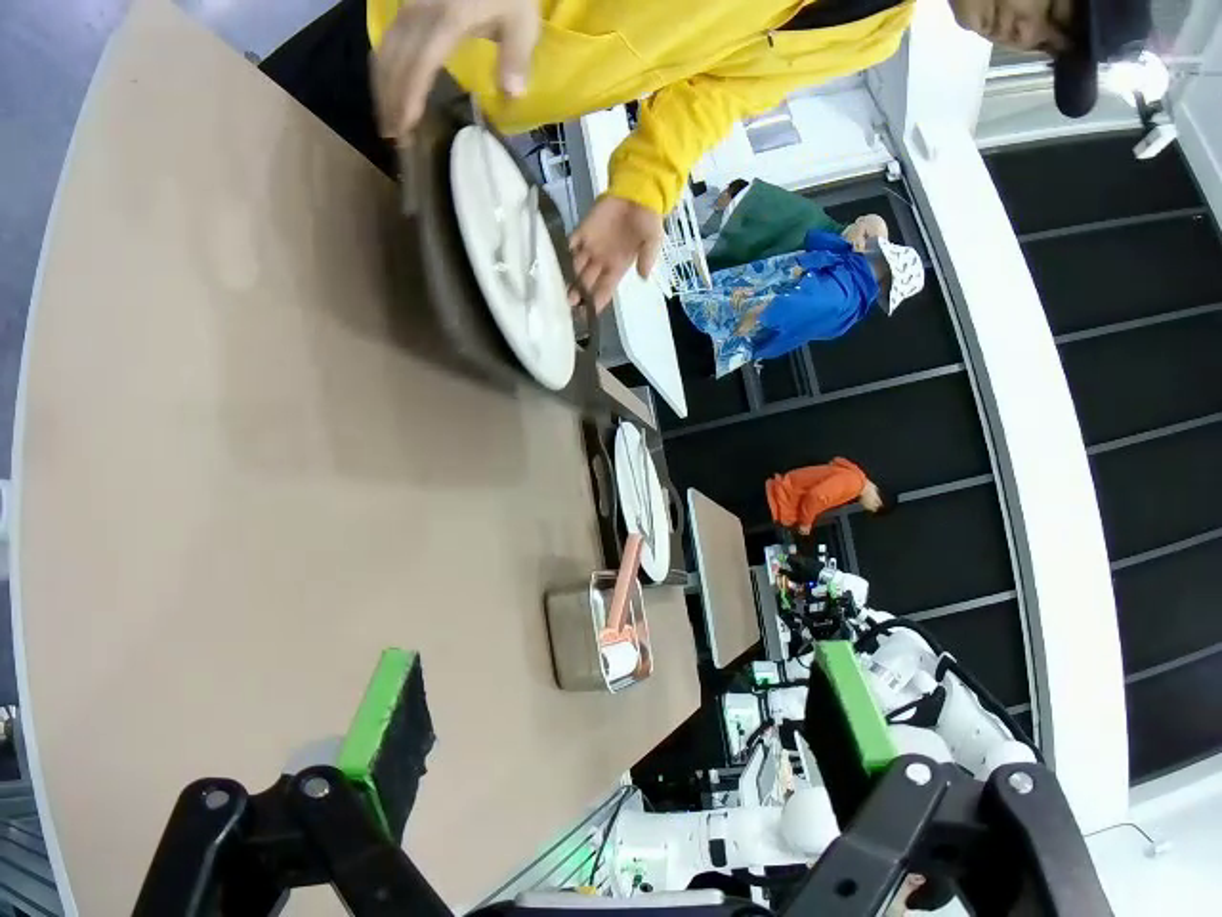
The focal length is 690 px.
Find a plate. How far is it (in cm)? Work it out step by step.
Location: (634, 511)
Edge pixels: (623, 423), (662, 580)
Span in the image = √((662 − 623)² + (580 − 423)²) = 162 px
Actual span ≈ 25.4 cm
Depth = focal length × actual span / span in the image = 690 × 25.4 / 162 = 108.2 cm
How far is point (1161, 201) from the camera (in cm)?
308.2
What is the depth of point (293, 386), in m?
0.401
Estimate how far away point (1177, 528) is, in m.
2.998
